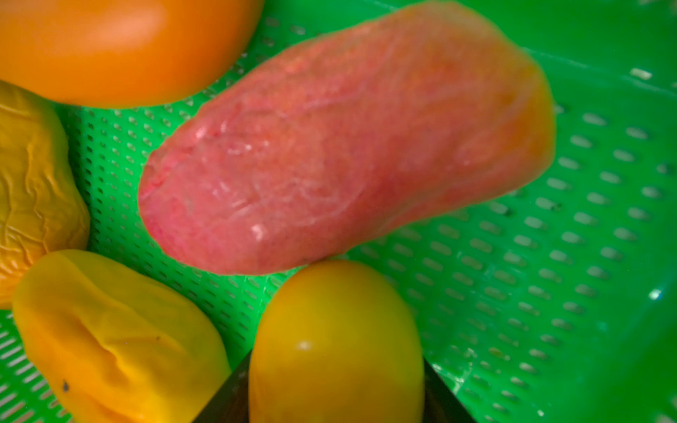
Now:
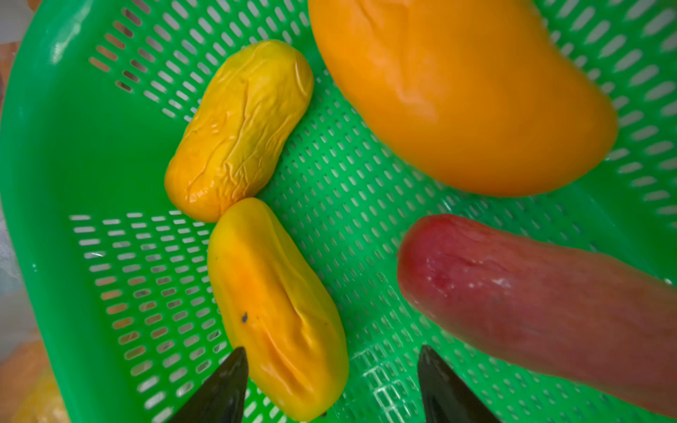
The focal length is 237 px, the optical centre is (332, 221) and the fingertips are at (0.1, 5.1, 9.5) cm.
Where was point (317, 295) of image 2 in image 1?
[139, 313]
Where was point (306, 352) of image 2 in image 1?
[126, 386]
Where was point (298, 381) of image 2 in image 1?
[134, 421]
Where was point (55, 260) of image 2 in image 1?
out of view
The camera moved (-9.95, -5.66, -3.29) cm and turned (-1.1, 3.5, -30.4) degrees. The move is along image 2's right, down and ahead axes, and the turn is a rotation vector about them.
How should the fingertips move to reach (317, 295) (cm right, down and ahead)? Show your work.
Same point in image 1: (139, 313)
Lens distortion: small
With the camera's turn undone = (139, 313) rotated by (1.1, -3.5, 30.4) degrees = (94, 193)
Parallax in x = 94 - 317 = -223 px
Pixels from centre = 94 - 332 = -238 px
Depth = (focal length · move right - pixels from centre · move ahead) / parallax = (237 · (-9.95) - (-238) · (-3.29)) / (-223) = (-2358.15 - 783.02) / (-223) = -3141.17 / (-223) = 14.1 cm
Right of the camera ≈ -0.9 cm
Down from the camera ≈ 4.1 cm
From the fingertips = (right, down, depth) - fingertips = (-0.9, 4.1, 14.1) - (0.1, 5.1, 9.5) = (-1.0, -1.0, 4.6) cm
Between the fingers? no
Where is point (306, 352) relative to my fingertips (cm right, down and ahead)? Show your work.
Same point in image 1: (126, 386)
Lens distortion: small
With the camera's turn undone = (126, 386) rotated by (1.1, -3.5, 30.4) degrees = (43, 253)
Parallax in x = 43 - 306 = -263 px
Pixels from centre = 43 - 332 = -289 px
Depth = (focal length · move right - pixels from centre · move ahead) / parallax = (237 · (-9.95) - (-289) · (-3.29)) / (-263) = (-2358.15 - 950.81) / (-263) = -3308.96 / (-263) = 12.6 cm
Right of the camera ≈ -1.4 cm
Down from the camera ≈ 6.5 cm
From the fingertips = (right, down, depth) - fingertips = (-1.4, 6.5, 12.6) - (0.1, 5.1, 9.5) = (-1.5, 1.4, 3.1) cm
Between the fingers? no
